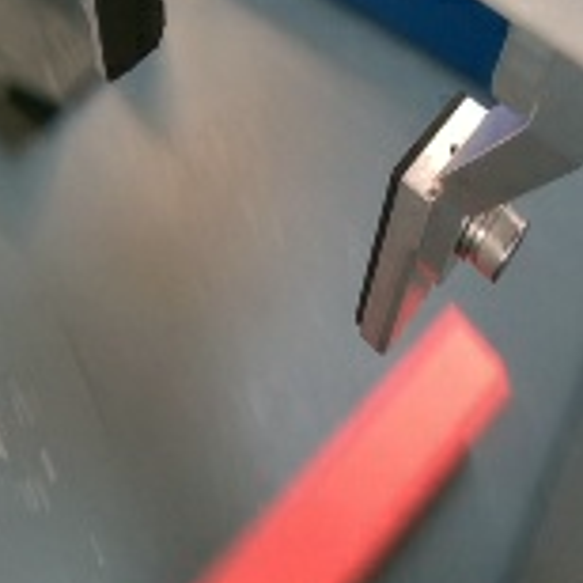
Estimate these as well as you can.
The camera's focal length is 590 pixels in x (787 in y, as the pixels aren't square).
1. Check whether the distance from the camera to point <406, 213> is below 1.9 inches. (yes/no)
no
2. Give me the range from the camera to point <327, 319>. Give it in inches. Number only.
10
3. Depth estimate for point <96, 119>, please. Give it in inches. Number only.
11
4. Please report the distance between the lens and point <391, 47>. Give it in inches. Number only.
13
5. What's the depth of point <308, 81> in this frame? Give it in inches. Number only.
13
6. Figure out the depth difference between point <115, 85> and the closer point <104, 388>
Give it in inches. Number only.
3
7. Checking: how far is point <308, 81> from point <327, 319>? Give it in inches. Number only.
4
